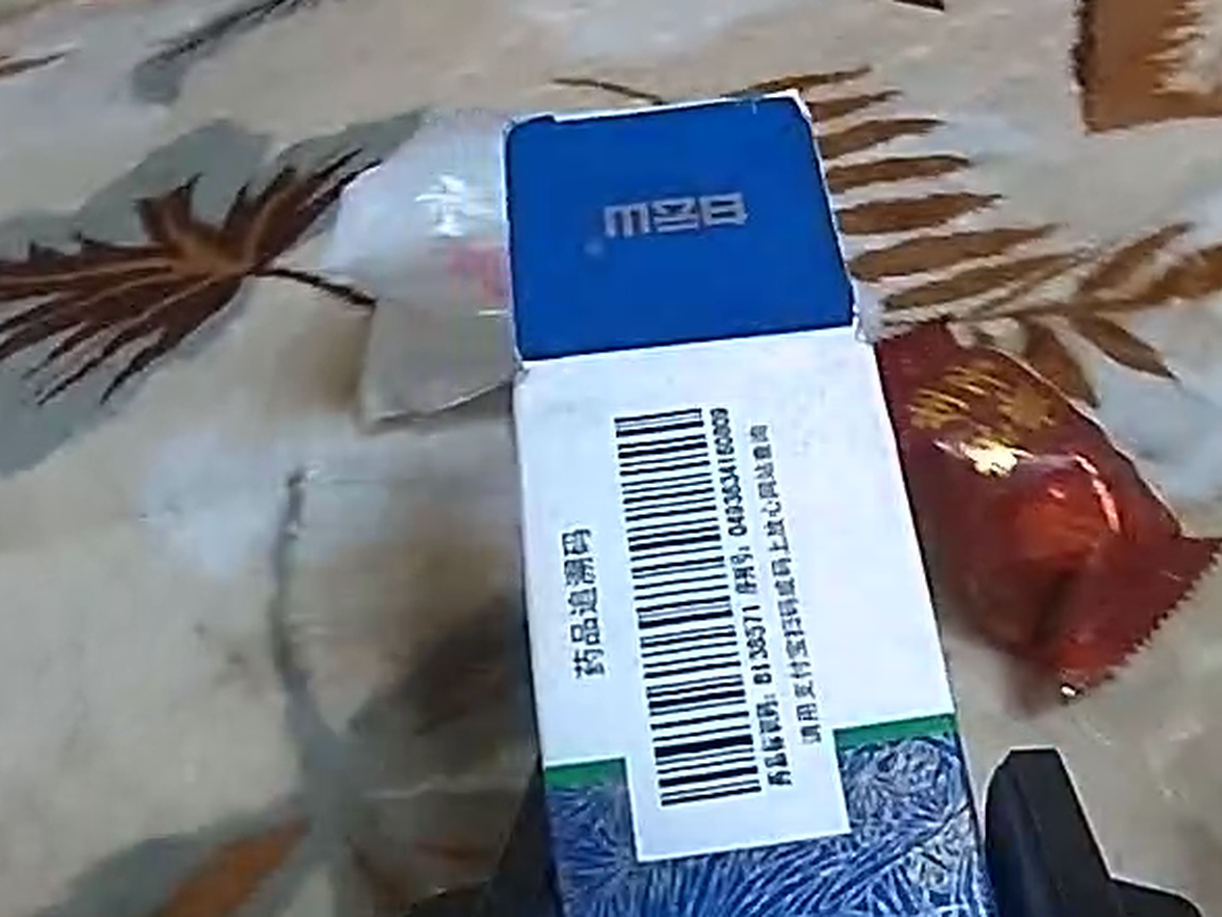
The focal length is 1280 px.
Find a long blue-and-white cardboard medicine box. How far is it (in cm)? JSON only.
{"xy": [741, 646], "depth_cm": 10.5}
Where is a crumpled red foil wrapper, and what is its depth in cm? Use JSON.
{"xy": [1032, 511], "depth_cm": 20.0}
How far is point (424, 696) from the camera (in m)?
0.193
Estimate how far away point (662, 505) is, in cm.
11.2
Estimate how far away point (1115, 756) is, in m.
0.197
